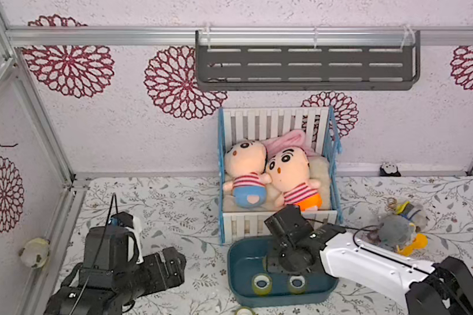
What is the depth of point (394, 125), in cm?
117.5
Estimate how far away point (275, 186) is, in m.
1.07
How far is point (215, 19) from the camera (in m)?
0.94
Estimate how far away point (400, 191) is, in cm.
120.9
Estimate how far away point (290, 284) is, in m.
1.00
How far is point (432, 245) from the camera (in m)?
1.09
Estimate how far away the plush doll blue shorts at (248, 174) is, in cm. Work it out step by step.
Edges: (227, 173), (269, 176)
Real size: about 11.0 cm
Size in pixels = sqrt((269 - 227)^2 + (176 - 173)^2) = 42 px
Focal length: about 430 px
Depth = focal length * real size / size in pixels = 430 * 11.0 / 42 = 112.6 cm
